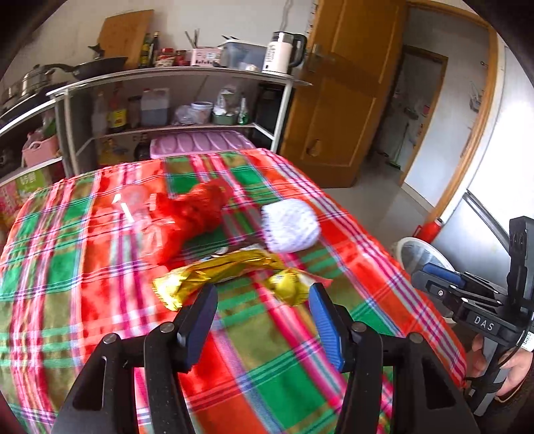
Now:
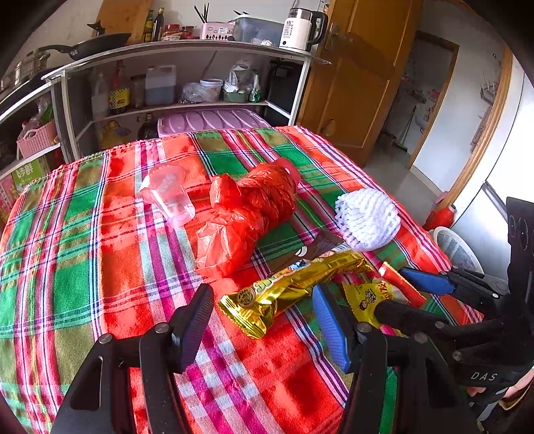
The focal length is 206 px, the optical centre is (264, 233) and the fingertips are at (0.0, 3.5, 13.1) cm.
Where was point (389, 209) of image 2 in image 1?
[305, 215]
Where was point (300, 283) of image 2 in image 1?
[203, 271]
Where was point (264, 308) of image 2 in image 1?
[176, 287]
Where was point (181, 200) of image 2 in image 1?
[144, 211]
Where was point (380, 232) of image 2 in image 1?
[294, 235]
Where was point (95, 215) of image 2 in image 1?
[84, 219]
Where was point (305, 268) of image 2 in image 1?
[208, 261]
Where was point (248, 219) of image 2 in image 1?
[176, 224]
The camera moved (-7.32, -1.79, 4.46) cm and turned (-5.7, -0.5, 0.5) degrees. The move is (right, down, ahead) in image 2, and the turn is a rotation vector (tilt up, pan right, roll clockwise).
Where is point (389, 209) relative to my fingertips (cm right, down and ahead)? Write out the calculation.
Match in image 1: (305, 215)
Lens distortion: too large to triangulate
Depth by eye ≈ 16.9 cm
Right of the camera ≈ 11.8 cm
Down from the camera ≈ -2.3 cm
From the fingertips = (right, down, depth) − fingertips = (11.8, -2.3, 16.9) − (0.0, 3.5, 13.1) = (11.8, -5.8, 3.8) cm
Would closing now pinch that exact spot? no
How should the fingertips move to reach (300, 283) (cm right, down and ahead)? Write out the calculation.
Match in image 1: (203, 271)
Lens distortion: small
With the camera's turn undone = (203, 271) rotated by (5.7, 0.5, -0.5) degrees = (206, 251)
Parallax in x = 206 − 300 = -94 px
Pixels from centre = 206 − 264 = -58 px
Depth = (focal length × move right − pixels from centre × move ahead) / parallax = (206 × (-7.32) − (-58) × 4.46) / (-94) = (-1507.92 − (-258.68)) / (-94) = -1249.24 / (-94) = 13.3 cm
Right of the camera ≈ 2.4 cm
Down from the camera ≈ 3.4 cm
From the fingertips = (right, down, depth) − fingertips = (2.4, 3.4, 13.3) − (0.0, 3.5, 13.1) = (2.4, -0.1, 0.2) cm
Would closing now pinch that exact spot? maybe
